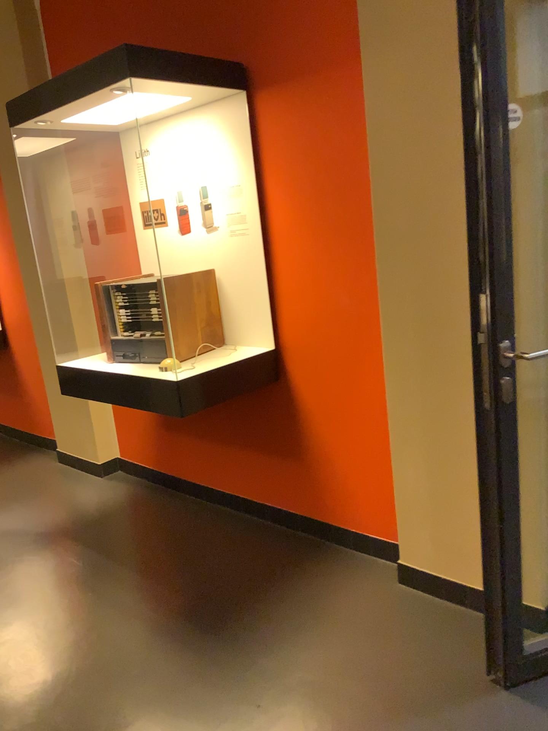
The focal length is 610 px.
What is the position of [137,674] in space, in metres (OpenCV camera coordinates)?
(-0.46, 1.07, 2.06)

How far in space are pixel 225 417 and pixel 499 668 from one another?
1671 millimetres

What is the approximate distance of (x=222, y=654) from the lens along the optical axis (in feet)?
6.91

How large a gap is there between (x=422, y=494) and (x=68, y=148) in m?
2.79

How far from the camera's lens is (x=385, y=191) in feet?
6.81

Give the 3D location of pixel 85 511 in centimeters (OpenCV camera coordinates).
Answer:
(-104, 85, 337)

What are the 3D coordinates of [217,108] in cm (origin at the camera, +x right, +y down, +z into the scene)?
(-24, -108, 263)

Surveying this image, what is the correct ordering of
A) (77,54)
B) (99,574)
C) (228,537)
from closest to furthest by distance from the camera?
(99,574), (228,537), (77,54)

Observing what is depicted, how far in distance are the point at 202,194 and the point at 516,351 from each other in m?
1.60

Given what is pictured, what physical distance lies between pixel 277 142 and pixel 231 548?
1814 millimetres

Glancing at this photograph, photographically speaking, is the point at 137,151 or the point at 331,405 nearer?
the point at 331,405

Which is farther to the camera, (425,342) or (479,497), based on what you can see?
(425,342)

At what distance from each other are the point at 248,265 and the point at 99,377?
2.68 ft

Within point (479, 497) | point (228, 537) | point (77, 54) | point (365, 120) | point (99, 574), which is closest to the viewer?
point (479, 497)

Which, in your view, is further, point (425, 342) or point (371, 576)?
point (371, 576)

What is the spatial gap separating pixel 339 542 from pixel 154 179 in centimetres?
195

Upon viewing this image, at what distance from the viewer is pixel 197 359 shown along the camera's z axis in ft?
8.44

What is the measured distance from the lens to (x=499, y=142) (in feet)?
5.29

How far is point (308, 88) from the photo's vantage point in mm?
2318

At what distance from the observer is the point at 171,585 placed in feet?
8.39

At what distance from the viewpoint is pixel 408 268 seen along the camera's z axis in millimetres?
2090

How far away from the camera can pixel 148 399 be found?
2461mm

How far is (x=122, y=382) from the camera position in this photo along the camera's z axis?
254 cm
